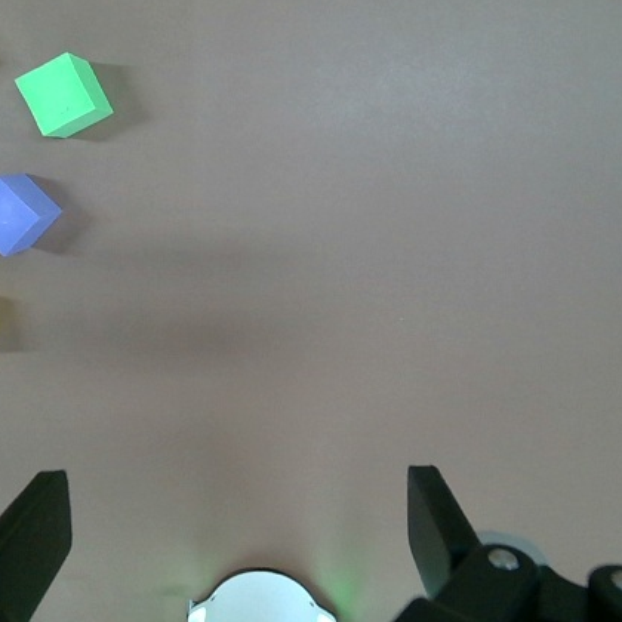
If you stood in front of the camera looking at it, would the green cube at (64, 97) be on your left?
no
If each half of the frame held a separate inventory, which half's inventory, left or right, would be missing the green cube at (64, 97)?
right
